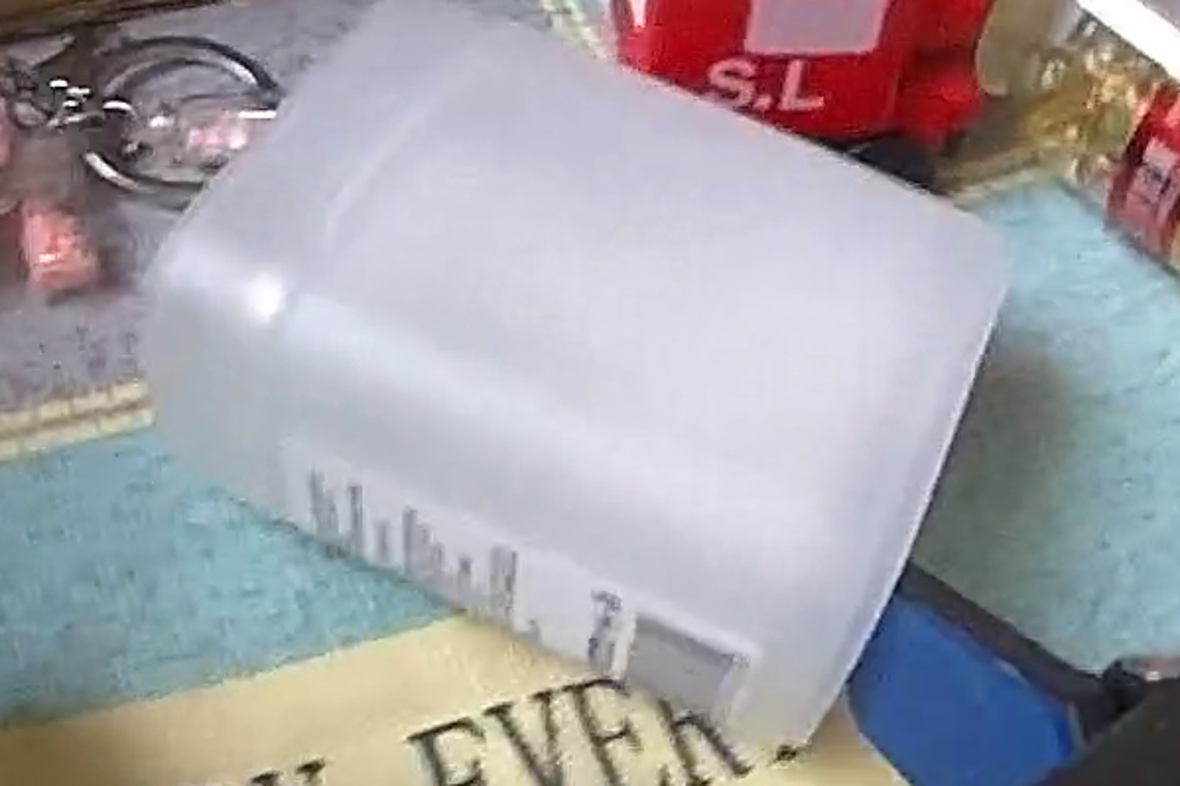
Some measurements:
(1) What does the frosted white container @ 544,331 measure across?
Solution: 8.1cm
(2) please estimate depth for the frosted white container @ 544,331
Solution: 14.6cm
